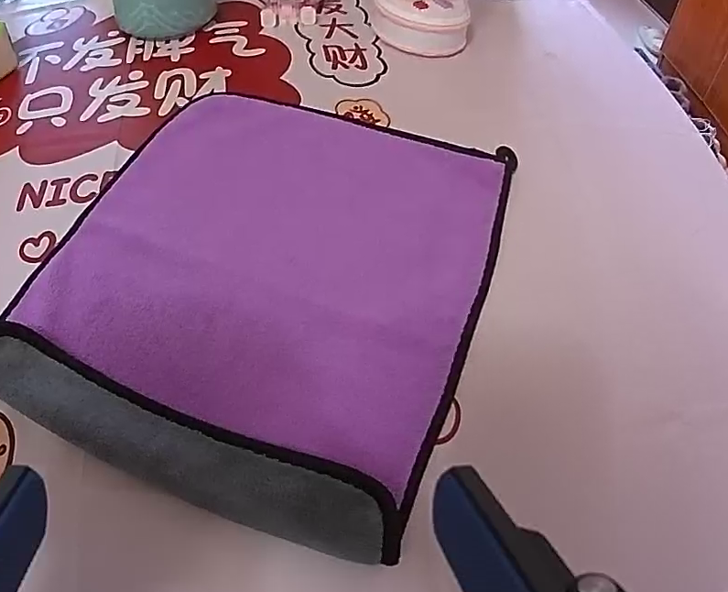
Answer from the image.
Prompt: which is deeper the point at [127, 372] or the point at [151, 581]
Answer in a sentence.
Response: Seen from the camera, of the point at [127, 372] and the point at [151, 581] the further one is the point at [127, 372].

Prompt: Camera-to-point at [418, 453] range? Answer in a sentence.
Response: The distance from the camera to the point at [418, 453] is 0.317 m.

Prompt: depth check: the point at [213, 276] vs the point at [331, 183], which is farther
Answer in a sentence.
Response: Depth comparison of the point at [213, 276] and the point at [331, 183]: the farther is the point at [331, 183].

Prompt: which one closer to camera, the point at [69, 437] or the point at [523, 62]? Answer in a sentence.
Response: When the point at [69, 437] and the point at [523, 62] are compared by distance to the camera, the closer is the point at [69, 437].

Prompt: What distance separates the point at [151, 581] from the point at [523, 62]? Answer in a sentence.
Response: A straight line from the point at [151, 581] to the point at [523, 62] would be 0.592 m long.

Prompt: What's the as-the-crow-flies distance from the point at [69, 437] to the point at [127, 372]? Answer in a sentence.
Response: The estimated distance from the point at [127, 372] to the point at [69, 437] is 0.056 m.

